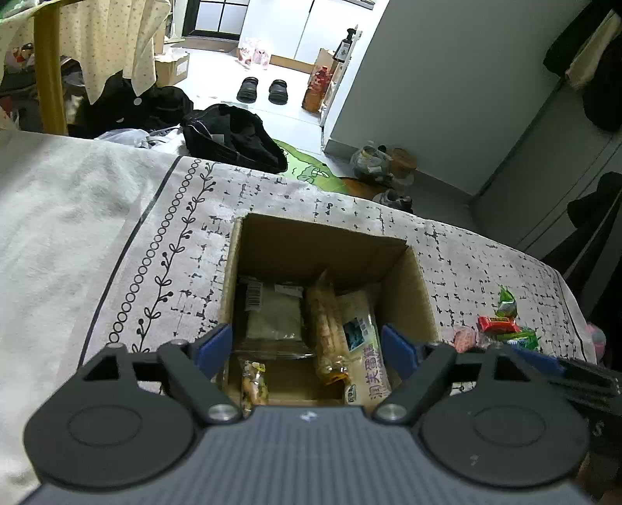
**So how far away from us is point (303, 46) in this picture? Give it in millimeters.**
1855 mm

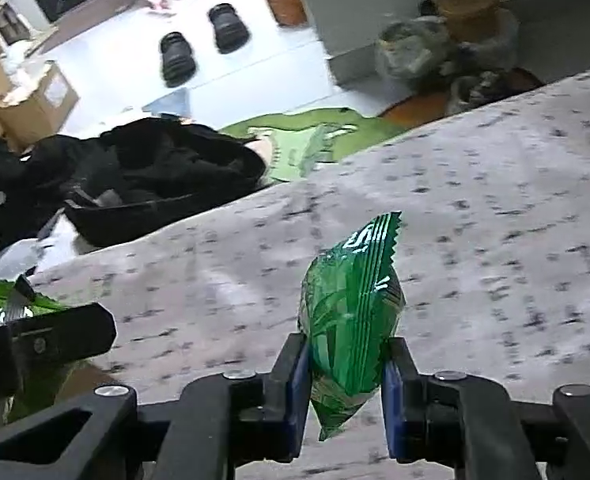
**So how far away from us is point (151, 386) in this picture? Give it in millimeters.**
385 mm

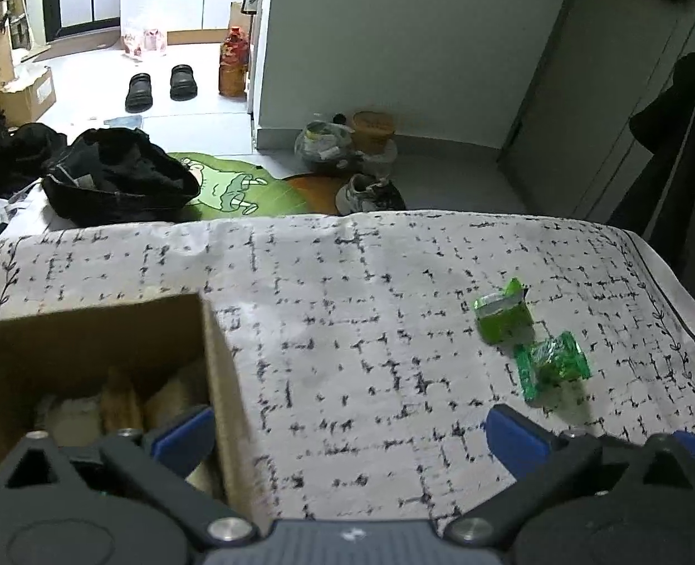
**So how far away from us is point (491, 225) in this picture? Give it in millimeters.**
445 mm

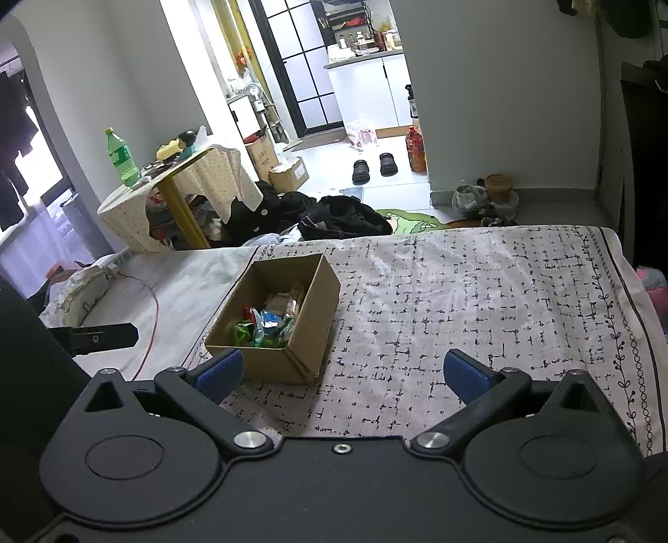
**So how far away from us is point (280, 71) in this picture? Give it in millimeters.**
2729 mm

